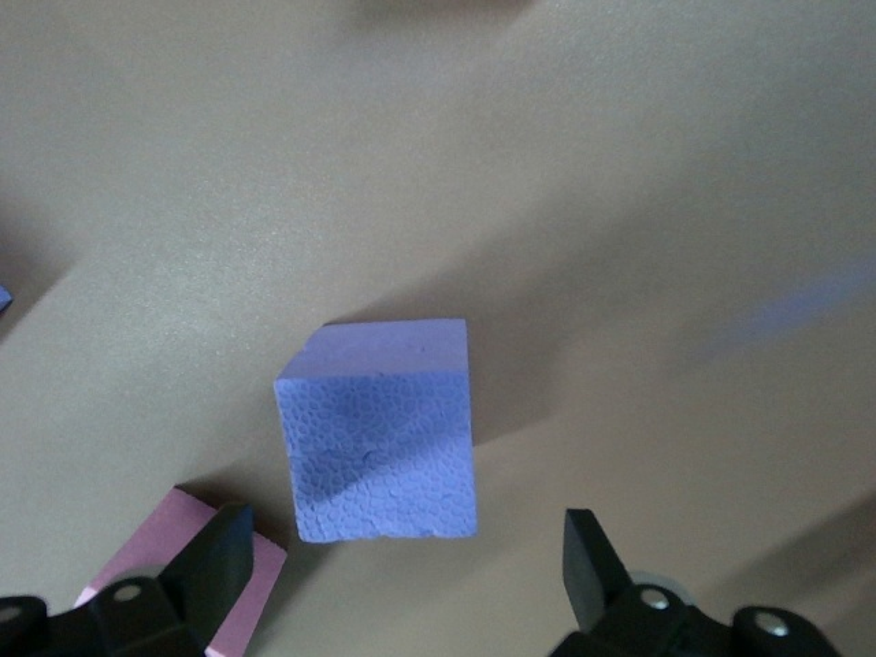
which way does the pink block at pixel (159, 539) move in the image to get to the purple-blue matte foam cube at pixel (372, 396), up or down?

Up.

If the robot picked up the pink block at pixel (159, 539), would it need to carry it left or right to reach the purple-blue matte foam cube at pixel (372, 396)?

Right.

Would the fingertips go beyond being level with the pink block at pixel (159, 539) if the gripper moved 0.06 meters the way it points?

Yes.

